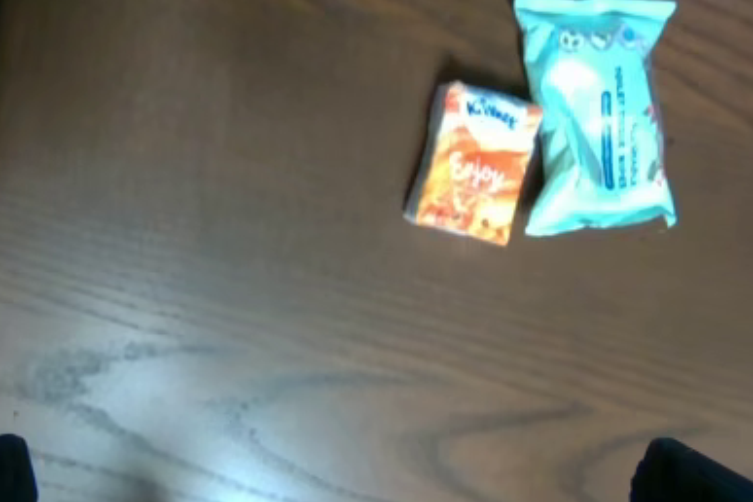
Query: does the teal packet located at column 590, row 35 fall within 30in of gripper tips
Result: yes
